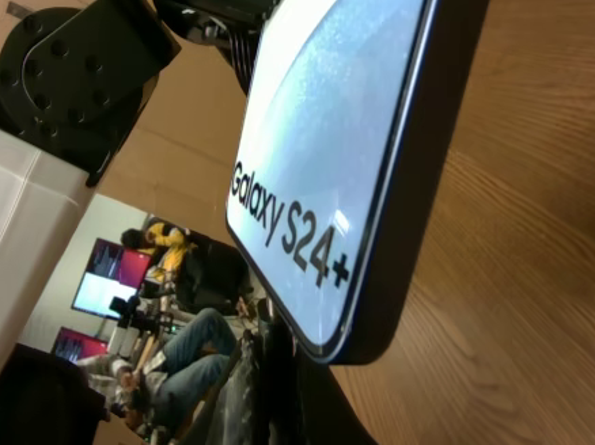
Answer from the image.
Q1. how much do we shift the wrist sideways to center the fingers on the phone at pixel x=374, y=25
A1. Right: 0.011m.

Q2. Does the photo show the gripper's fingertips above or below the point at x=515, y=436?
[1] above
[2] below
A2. 1

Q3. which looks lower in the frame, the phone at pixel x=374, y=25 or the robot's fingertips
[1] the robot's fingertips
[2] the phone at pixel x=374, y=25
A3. 1

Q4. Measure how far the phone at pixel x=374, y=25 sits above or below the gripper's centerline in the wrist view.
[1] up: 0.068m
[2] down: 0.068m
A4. 1

